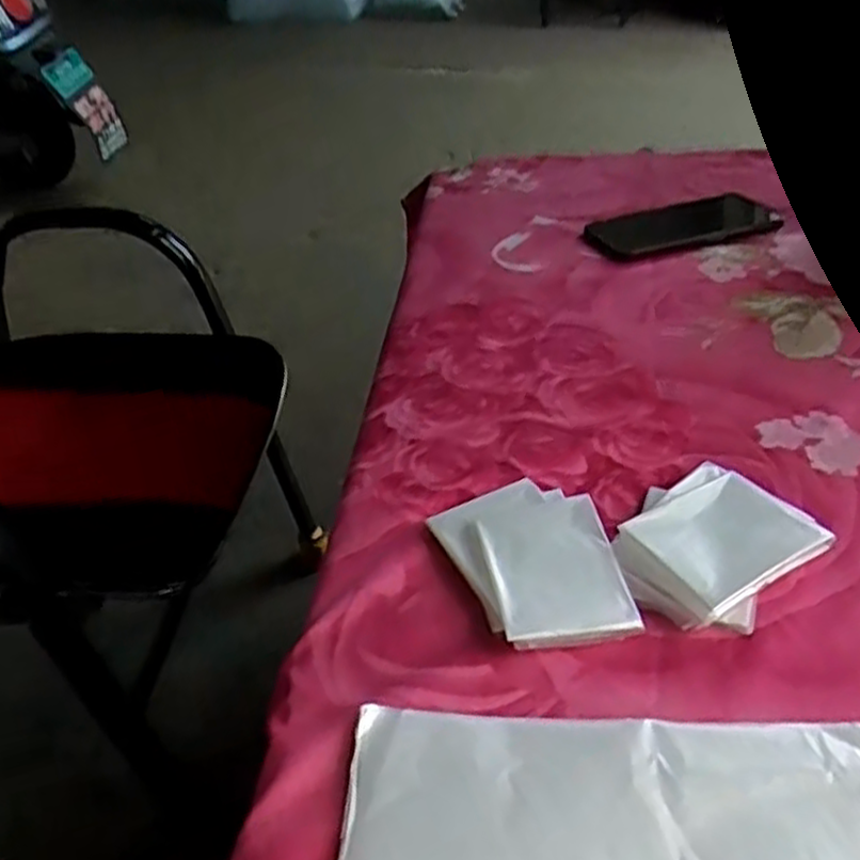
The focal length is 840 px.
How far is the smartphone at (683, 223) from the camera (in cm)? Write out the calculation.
Edges: (589, 245), (771, 209)
Real size across the line of sight ≈ 16.2 cm
Size in the image = √((771 − 589)² + (245 − 209)²) = 186 px
Distance = focal length × real size ÷ size in the image = 840 × 16.2 ÷ 186 = 73.2 cm
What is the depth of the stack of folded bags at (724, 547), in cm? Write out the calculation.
Edges: (758, 485), (651, 610)
Real size across the line of sight ≈ 8.2 cm
Size in the image = √((758 − 651)² + (610 − 485)²) = 165 px
Distance = focal length × real size ÷ size in the image = 840 × 8.2 ÷ 165 = 41.7 cm
